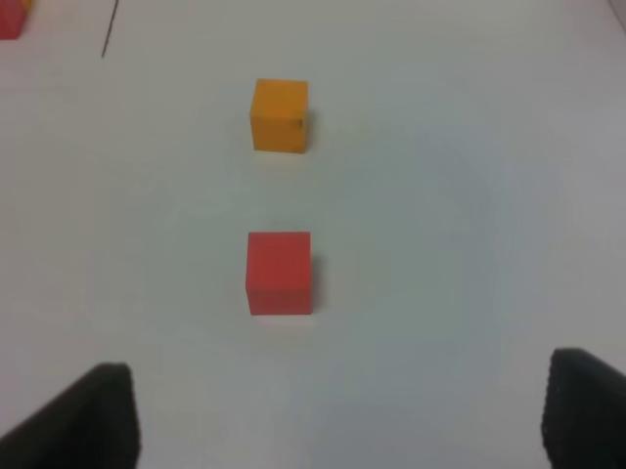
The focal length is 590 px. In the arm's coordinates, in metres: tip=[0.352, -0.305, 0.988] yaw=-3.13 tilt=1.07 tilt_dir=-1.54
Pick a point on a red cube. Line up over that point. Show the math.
Red cube: at (279, 273)
Going straight down, the gripper lands: below the picture
Offset right in the picture ≈ -0.024 m
Offset up in the picture ≈ 0.158 m
Picture right, in the arm's axes = (cos(yaw), sin(yaw)) = (cos(-3.13), sin(-3.13)) = (-1.000, -0.012)
Picture up, in the arm's axes = (-sin(yaw), cos(yaw)) = (0.012, -1.000)
Move = offset right × picture right + offset up × picture up = -0.024 × (-1.000, -0.012) + 0.158 × (0.012, -1.000) = (0.026, -0.158) m
Goal = tip + move = (0.352, -0.305) + (0.026, -0.158) = (0.378, -0.463) m
Length of the move = √(0.026² + (-0.158)²) = 0.160 m
Already lined up (within 0.02 m)? 0.160 ≥ 0.02, so no
